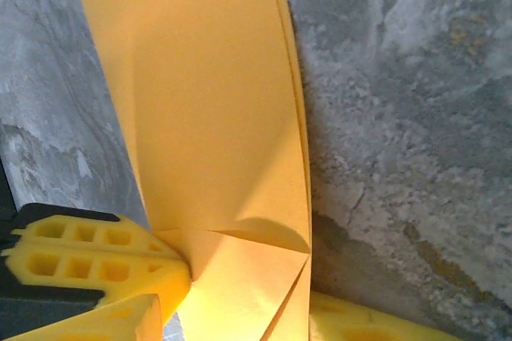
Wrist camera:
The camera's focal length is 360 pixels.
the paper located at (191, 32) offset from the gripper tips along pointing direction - 3.9 cm
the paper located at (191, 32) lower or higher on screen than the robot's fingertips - higher
